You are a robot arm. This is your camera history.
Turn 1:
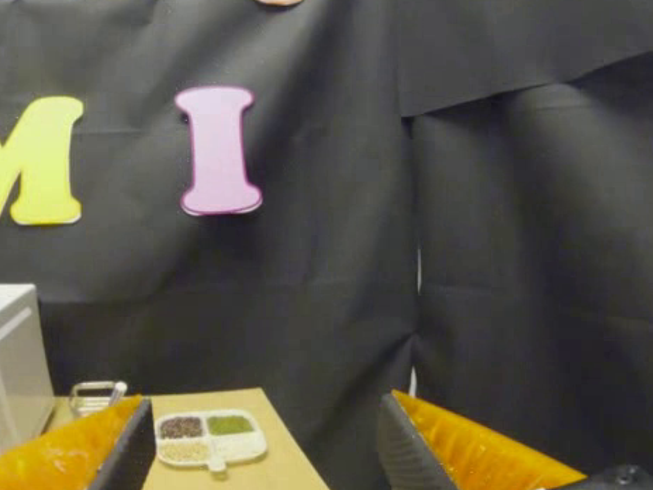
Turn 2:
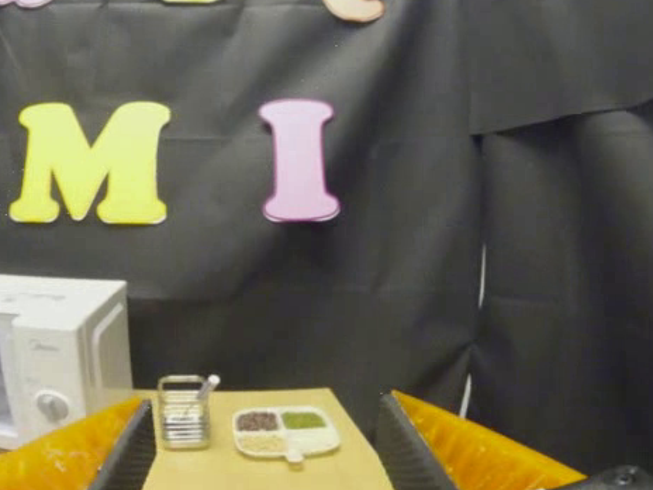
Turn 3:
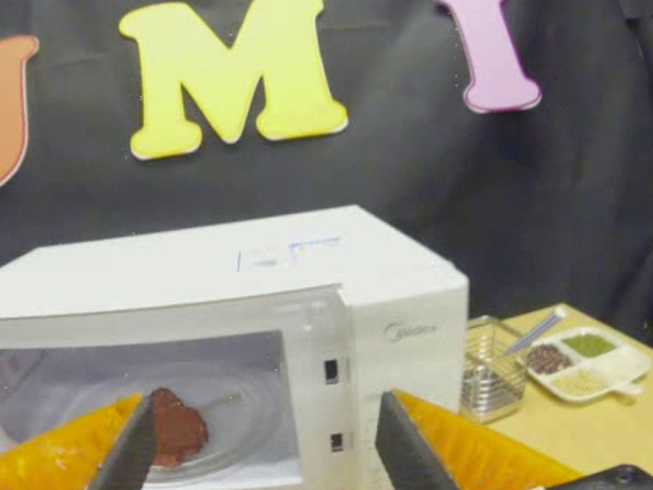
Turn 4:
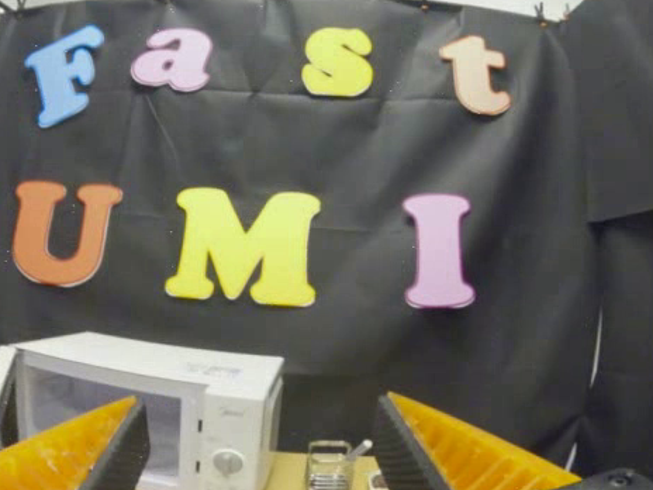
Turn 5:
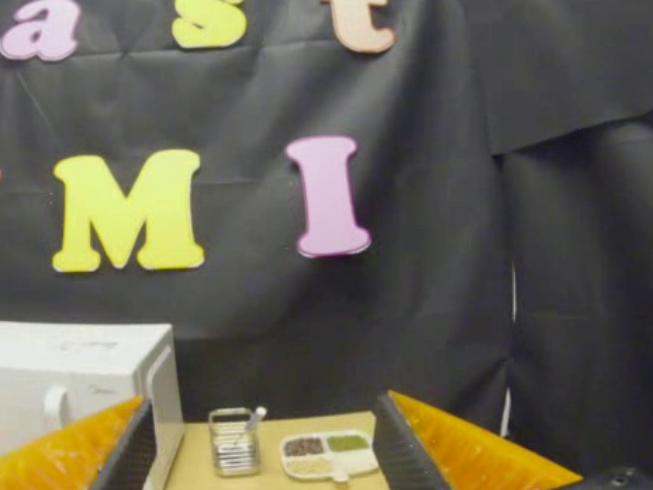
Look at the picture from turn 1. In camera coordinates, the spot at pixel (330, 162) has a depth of 99.6 cm.
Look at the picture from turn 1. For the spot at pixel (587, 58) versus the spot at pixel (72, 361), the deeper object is the spot at pixel (72, 361).
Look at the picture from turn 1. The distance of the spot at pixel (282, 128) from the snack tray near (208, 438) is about 70.8 cm.
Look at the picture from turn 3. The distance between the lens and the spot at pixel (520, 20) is 74.3 cm.
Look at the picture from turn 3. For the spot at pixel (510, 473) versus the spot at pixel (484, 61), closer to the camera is the spot at pixel (510, 473).
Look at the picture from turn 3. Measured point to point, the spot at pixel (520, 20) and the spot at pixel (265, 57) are 52.5 cm apart.
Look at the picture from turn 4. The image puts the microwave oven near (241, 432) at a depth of 54.3 cm.
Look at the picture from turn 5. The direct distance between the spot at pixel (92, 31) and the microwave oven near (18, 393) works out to 102.0 cm.
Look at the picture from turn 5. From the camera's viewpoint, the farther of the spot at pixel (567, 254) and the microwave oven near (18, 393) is the spot at pixel (567, 254).
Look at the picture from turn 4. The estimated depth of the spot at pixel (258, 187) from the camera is 109.7 cm.
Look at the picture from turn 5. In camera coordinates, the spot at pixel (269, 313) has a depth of 98.9 cm.
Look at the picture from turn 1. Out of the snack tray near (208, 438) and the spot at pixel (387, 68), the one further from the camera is the spot at pixel (387, 68).
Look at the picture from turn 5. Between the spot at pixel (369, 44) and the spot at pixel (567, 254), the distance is 75.5 cm.
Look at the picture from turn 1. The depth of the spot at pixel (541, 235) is 73.6 cm.
